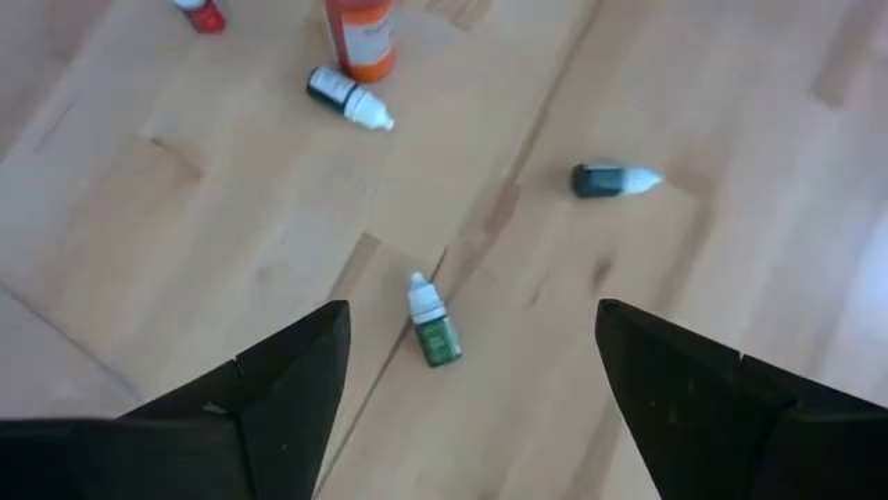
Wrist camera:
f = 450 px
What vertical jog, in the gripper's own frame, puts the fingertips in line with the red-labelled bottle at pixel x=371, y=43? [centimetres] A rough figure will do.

Move 7 cm up.

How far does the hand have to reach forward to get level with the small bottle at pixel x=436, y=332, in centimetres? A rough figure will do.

Roughly 10 cm ahead of the tips.

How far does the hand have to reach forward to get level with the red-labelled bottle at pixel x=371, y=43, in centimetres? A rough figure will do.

Roughly 14 cm ahead of the tips.

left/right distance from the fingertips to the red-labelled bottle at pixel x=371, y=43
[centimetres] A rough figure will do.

4 cm to the left or so.

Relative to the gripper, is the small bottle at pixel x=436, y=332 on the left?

Yes.

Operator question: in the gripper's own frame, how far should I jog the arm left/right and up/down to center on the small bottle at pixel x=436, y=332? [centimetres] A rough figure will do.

The gripper should go 1 cm to the left and 6 cm down.

